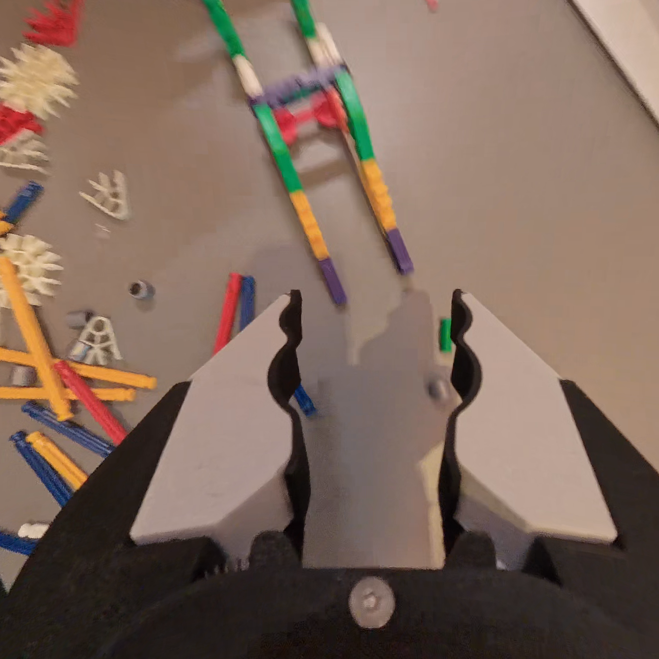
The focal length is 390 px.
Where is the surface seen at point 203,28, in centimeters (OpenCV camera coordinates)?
(-6.7, -16.5, 22.6)

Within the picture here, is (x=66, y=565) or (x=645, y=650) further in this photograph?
(x=66, y=565)

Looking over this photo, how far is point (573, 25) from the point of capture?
7.93 inches

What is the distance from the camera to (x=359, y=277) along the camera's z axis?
0.203 m

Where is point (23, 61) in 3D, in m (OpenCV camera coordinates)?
(-0.158, -0.141, 0.229)

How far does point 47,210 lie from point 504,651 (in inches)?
10.46

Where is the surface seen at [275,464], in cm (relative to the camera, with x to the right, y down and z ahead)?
(-0.9, 2.5, 7.3)

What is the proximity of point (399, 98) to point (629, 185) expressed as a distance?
0.132m

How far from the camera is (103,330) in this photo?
0.216 m

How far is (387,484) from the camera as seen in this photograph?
0.192 metres

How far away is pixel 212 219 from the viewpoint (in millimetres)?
215

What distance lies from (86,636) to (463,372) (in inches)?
3.40

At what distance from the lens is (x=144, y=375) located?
0.682ft

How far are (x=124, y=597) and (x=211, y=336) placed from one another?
0.523 feet

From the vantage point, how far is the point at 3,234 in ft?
0.739

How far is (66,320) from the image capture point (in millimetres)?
209

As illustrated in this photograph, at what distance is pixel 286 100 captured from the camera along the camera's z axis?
18.0cm

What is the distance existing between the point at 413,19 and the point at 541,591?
0.867 ft

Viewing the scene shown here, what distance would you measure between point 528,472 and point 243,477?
5.1 centimetres
